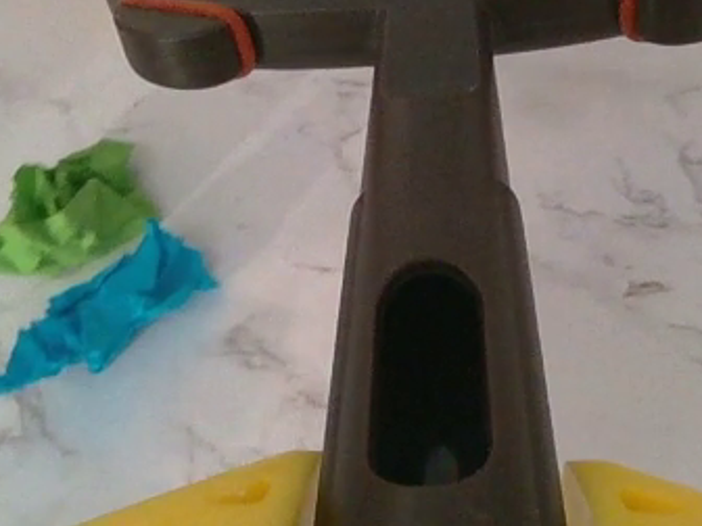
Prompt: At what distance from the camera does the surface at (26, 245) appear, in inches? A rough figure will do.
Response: 13 inches.

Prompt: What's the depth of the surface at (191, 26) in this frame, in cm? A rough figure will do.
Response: 15 centimetres.

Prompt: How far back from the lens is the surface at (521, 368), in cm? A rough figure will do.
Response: 9 centimetres.

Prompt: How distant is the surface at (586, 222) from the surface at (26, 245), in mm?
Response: 208 millimetres.

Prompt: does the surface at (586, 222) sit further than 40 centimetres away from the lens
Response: No.

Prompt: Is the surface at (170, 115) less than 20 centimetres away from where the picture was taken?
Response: No.

